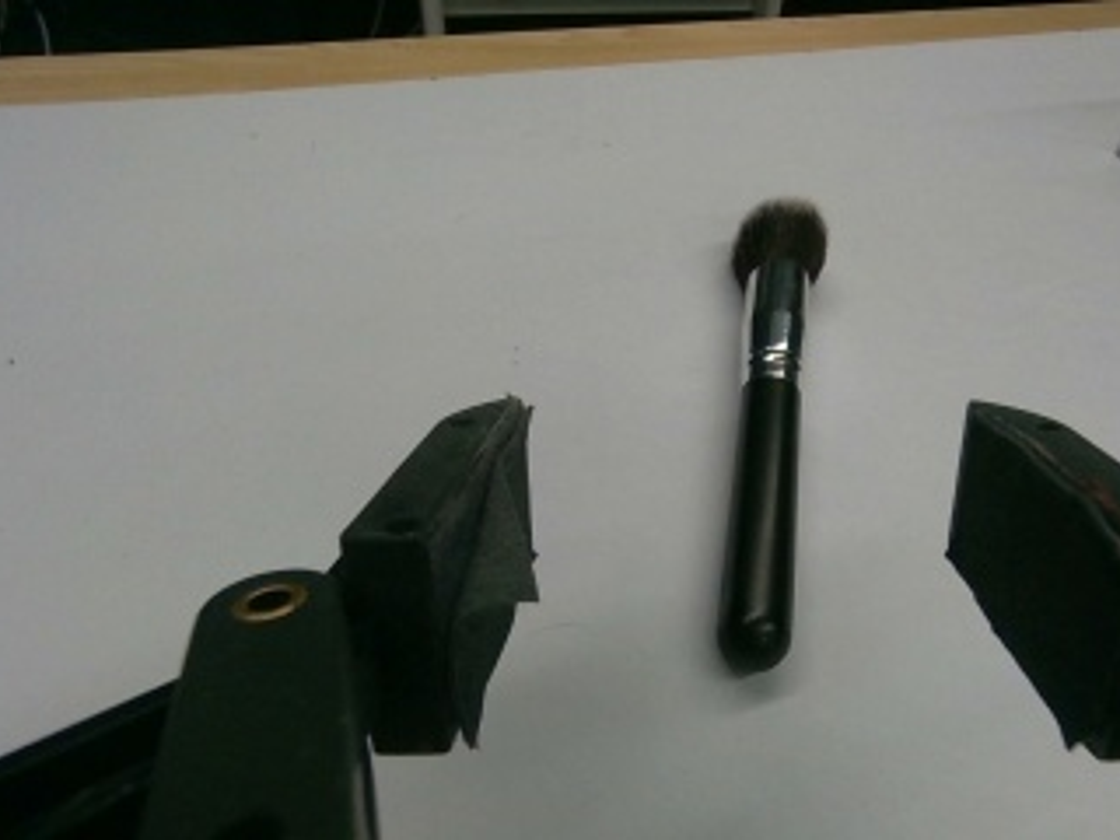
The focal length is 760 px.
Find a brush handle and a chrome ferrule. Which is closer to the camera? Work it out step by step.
Brush handle: at (754, 635), depth ≈ 16.2 cm
Chrome ferrule: at (778, 281), depth ≈ 23.5 cm
Comparison: 16.2 < 23.5
Closer: brush handle
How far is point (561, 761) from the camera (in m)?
0.15
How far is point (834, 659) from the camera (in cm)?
17.3
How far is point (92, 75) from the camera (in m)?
0.35
